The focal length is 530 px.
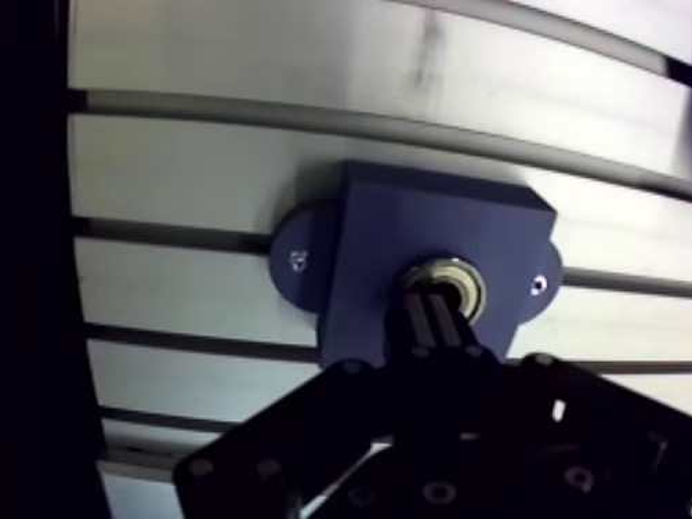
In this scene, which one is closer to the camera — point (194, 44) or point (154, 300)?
point (194, 44)

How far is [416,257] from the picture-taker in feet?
0.58

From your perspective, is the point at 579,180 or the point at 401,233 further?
the point at 579,180

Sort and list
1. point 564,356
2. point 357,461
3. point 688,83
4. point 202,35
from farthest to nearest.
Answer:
point 564,356 > point 688,83 > point 202,35 > point 357,461

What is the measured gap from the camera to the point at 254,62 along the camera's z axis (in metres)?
0.17

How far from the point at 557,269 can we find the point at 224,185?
0.13m

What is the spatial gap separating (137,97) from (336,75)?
0.237 feet

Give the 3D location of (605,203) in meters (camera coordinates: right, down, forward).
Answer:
(0.109, -0.024, 0.203)

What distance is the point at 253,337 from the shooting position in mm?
218

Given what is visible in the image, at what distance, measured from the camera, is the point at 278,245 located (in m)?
0.19

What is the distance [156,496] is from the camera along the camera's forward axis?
0.24m

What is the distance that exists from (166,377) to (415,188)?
0.14m

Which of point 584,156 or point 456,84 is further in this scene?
point 584,156

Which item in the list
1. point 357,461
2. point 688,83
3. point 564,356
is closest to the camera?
point 357,461

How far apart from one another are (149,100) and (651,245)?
0.723 ft

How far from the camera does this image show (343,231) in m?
0.17

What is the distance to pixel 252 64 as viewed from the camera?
0.547 feet

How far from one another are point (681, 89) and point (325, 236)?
0.529 feet

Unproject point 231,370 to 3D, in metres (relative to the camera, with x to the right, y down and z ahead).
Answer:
(-0.050, 0.049, 0.226)

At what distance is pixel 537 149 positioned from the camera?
0.20m

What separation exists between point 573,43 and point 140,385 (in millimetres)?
236

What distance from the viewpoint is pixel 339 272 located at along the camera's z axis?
0.18m

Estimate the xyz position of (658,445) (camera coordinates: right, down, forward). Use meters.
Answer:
(0.070, 0.041, 0.098)
